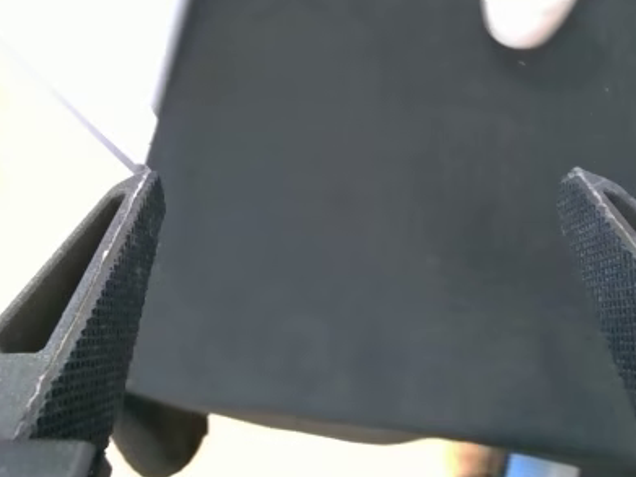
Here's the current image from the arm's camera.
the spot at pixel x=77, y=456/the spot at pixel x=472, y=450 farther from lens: The spot at pixel x=472, y=450
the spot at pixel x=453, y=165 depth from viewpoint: 15.6 inches
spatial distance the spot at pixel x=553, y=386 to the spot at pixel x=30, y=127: 59.9 inches
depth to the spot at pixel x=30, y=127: 56.9 inches
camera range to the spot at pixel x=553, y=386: 13.1 inches
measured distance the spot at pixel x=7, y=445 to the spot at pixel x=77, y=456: 0.4 inches
